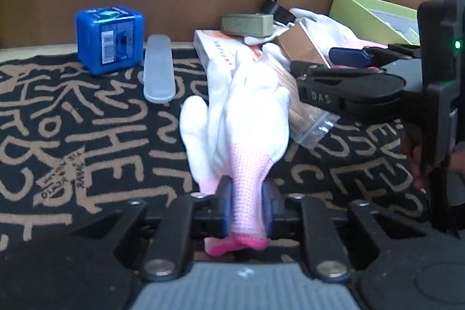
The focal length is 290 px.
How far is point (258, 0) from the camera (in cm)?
35.3
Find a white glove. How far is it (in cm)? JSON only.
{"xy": [244, 112], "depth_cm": 16.7}
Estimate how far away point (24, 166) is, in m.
0.162
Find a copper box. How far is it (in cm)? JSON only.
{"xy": [300, 41], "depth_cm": 28.8}
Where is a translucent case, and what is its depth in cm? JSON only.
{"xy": [158, 73], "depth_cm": 26.4}
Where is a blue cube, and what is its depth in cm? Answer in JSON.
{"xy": [110, 39], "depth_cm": 24.7}
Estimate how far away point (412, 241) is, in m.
0.065
